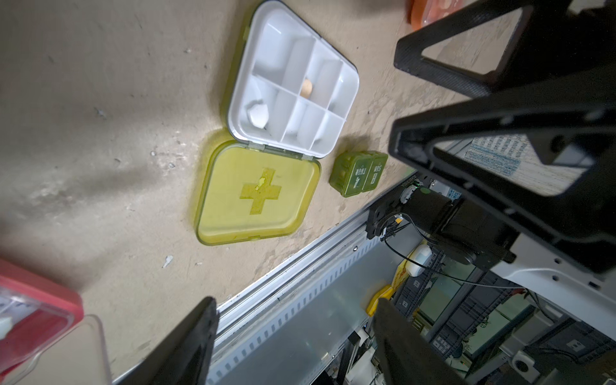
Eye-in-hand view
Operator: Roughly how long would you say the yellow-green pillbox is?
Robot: 0.140 m
